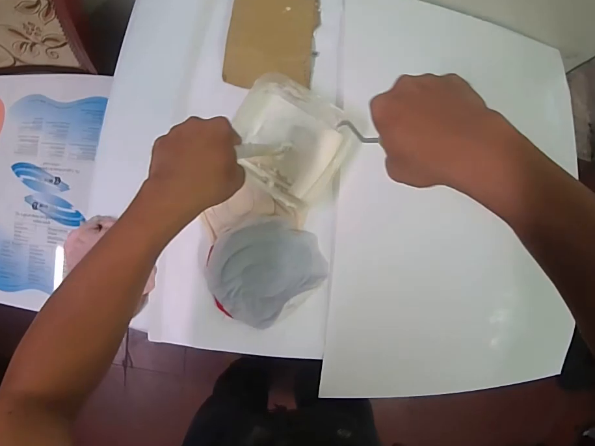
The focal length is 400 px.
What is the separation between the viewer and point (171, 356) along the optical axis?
1185 millimetres

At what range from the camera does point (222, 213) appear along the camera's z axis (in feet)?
1.838

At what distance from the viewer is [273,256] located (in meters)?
0.555

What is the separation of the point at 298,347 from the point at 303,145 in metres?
0.297

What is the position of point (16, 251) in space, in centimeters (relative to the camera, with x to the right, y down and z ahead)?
(-59.1, 6.7, 69.0)

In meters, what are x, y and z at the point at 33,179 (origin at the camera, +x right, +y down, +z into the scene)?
(-0.555, -0.087, 0.704)

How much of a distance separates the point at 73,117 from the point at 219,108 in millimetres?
391

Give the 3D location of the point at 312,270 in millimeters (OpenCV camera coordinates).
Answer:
(21, 68, 571)

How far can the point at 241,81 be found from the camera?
1.934 ft

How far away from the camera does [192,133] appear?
0.353 meters

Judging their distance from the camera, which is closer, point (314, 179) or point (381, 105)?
point (381, 105)

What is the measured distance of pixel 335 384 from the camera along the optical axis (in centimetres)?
56.5

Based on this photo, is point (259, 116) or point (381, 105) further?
point (259, 116)

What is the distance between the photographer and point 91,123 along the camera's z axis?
746mm

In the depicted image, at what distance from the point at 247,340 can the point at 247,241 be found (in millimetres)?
142

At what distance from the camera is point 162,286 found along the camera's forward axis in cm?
54.6

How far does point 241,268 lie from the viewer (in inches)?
21.73

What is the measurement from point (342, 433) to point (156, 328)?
301mm

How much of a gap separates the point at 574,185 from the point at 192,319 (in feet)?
1.620

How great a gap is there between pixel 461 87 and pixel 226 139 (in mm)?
211
